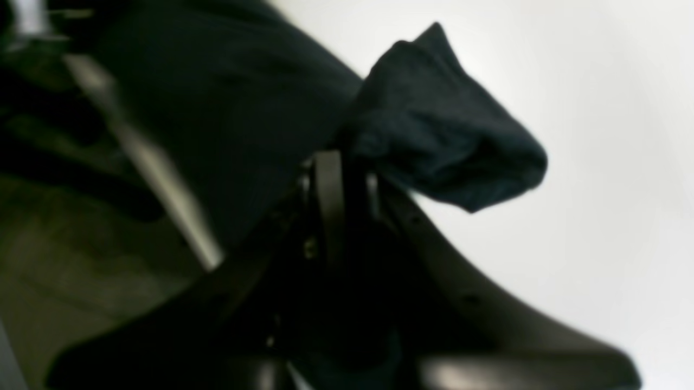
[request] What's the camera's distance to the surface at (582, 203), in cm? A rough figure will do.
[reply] The z-distance from the camera to the surface at (582, 203) is 21 centimetres.
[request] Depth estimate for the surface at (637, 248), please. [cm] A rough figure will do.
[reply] In camera coordinates, the surface at (637, 248) has a depth of 20 centimetres.
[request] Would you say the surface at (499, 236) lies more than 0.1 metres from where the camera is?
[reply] yes
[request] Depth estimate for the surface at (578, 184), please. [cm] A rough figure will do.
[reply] Measured from the camera, the surface at (578, 184) is 21 centimetres away.
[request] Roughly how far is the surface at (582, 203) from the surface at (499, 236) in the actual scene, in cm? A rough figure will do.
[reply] The surface at (499, 236) lies at a distance from the surface at (582, 203) of about 6 centimetres.
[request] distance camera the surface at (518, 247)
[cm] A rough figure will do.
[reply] The depth of the surface at (518, 247) is 20 centimetres.
